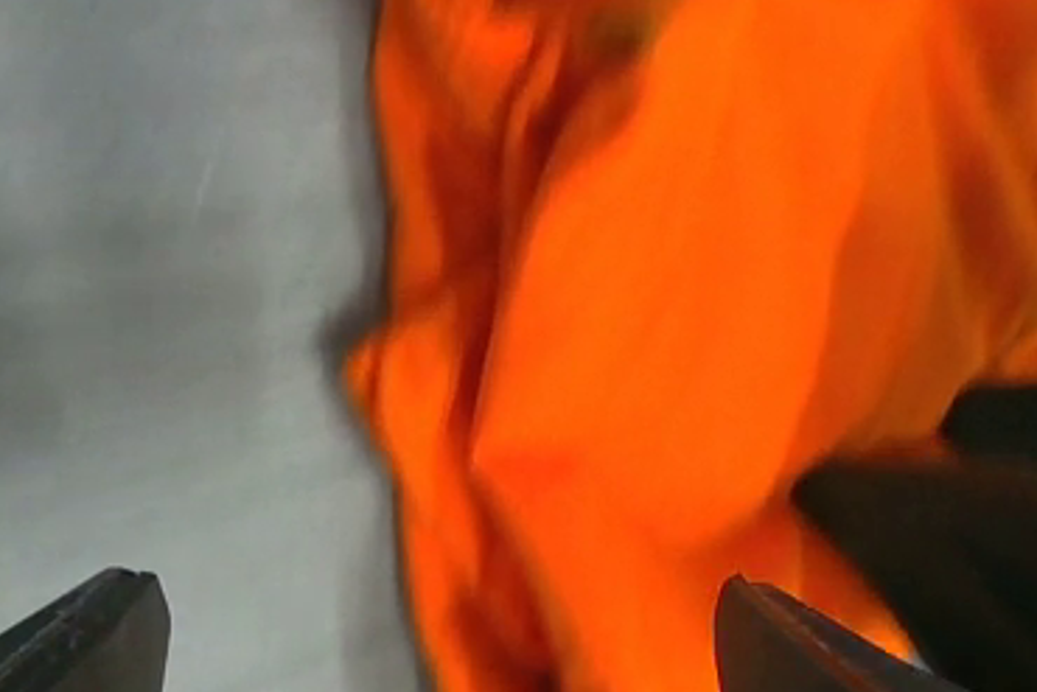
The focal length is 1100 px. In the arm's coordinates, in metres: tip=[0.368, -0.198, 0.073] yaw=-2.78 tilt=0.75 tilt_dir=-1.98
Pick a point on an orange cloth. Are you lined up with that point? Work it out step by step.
Orange cloth: pixel (774, 144)
Spot straight below the gripper: (262, 462)
Error right in the image ≈ 0.088 m
Error up in the image ≈ 0.052 m
Image right, in the arm's axes = (cos(yaw), sin(yaw)) = (cos(-2.78), sin(-2.78)) = (-0.935, -0.354)
Image up, in the arm's axes = (-sin(yaw), cos(yaw)) = (0.354, -0.935)
Move = error right * image right + error up * image up = 0.088 * (-0.935, -0.354) + 0.052 * (0.354, -0.935) = (-0.064, -0.080) m
Target = tip + move = (0.368, -0.198) + (-0.064, -0.080) = (0.304, -0.278) m
Distance to move = sqrt((-0.064)^2 + (-0.080)^2) = 0.102 m
Lined up (within 0.02 m)? 0.102 >= 0.02, so no
